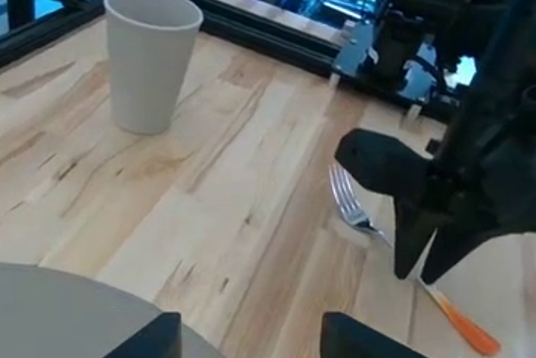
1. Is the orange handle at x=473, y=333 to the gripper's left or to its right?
Right for the orange handle at x=473, y=333.
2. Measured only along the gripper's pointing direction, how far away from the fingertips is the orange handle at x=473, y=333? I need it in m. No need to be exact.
0.24 meters.
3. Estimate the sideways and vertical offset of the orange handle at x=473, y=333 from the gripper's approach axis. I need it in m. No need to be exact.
Go 0.19 meters to the right and 0.13 meters down.
